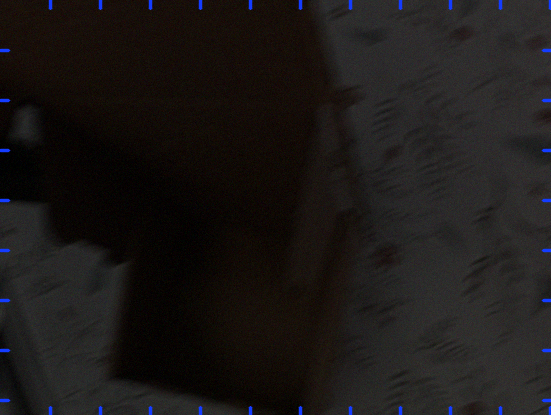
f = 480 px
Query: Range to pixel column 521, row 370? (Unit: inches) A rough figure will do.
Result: Looks like 9 inches.
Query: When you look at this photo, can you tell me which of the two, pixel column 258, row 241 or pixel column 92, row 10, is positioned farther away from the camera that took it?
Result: Pixel column 258, row 241, it's more distant.
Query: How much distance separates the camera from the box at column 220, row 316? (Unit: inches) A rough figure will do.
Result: About 11 inches from the camera.
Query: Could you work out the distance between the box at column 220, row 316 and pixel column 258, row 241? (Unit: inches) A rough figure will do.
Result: About 2 inches, straight-line.
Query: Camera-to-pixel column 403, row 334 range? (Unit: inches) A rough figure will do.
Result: 10 inches.
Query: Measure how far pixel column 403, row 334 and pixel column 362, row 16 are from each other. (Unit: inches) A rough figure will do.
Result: Just about 8 inches.
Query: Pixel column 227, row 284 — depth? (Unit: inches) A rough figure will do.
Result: 11 inches from the camera.
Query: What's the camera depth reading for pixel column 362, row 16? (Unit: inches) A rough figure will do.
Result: Roughly 12 inches.
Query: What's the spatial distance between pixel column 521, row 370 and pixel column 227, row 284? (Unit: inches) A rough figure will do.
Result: Estimated: 7 inches.
